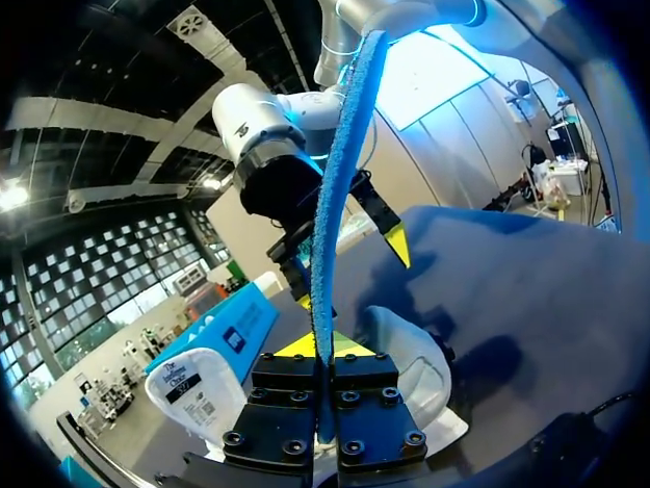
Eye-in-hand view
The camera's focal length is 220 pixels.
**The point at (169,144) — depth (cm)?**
Somewhere near 583.5 cm.

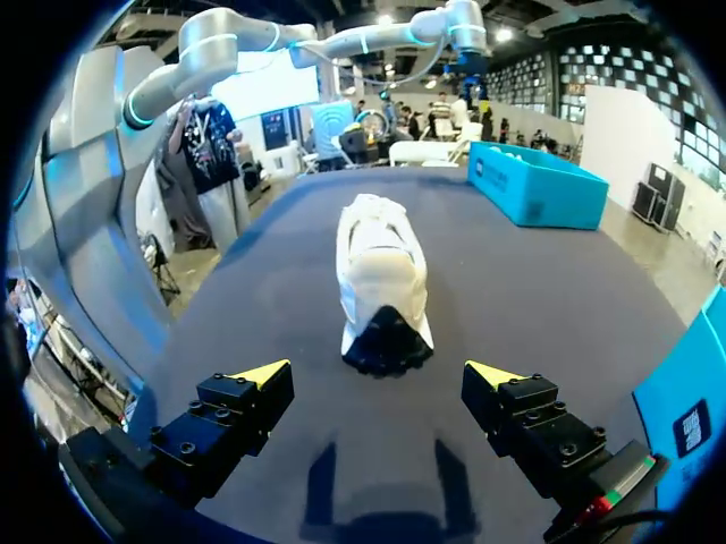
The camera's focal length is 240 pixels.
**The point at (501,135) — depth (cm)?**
Somewhere near 481.7 cm.

